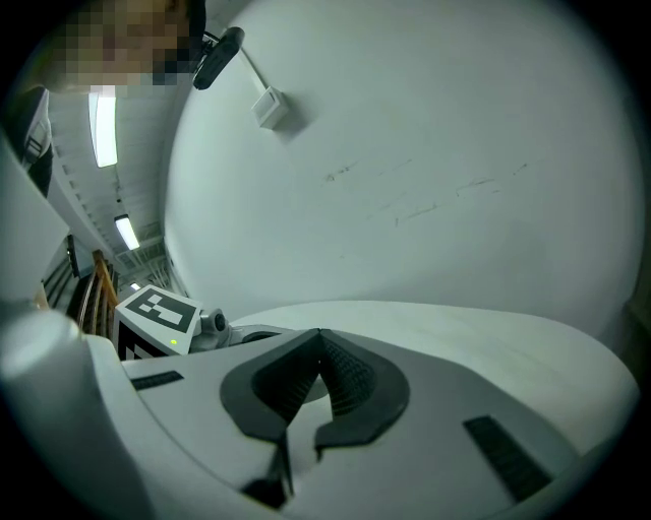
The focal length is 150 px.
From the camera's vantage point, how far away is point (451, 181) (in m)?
0.224

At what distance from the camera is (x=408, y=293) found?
1.124ft

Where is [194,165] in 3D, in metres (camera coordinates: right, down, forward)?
(-0.772, -0.546, 0.674)

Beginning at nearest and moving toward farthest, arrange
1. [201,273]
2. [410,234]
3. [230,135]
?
1. [410,234]
2. [230,135]
3. [201,273]

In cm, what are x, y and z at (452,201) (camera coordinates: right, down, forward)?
(24.8, -10.6, 23.6)

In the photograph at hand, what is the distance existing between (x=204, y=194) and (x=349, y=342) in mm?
985

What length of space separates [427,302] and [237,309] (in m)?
1.097

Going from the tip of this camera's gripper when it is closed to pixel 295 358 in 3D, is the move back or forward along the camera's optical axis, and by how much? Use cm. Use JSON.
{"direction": "back", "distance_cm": 2.7}

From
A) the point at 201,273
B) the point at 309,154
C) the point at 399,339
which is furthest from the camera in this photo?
the point at 201,273

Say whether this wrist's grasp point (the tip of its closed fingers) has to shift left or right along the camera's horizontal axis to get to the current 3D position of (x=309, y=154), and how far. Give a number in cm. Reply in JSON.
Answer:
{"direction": "left", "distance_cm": 2.9}

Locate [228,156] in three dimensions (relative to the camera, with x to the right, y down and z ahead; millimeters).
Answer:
(-384, -401, 495)

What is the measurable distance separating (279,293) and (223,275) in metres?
0.544

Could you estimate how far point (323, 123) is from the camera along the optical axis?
297mm

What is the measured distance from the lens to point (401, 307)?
0.300m

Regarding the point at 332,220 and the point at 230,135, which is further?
the point at 230,135

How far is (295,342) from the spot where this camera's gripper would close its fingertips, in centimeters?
2.1

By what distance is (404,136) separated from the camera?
235 millimetres

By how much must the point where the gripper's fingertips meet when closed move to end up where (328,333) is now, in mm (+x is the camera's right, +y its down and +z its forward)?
(10, 2, -6)

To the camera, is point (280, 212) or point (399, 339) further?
point (280, 212)

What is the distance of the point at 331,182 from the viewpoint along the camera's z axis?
34.5 centimetres

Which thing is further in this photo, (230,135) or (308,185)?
(230,135)

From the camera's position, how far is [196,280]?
56.66 inches

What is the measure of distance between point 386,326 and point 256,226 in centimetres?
51.8

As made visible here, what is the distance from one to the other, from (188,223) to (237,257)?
2.593 feet

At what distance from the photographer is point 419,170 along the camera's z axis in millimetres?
247

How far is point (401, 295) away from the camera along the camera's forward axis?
353mm

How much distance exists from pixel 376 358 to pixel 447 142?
0.360m
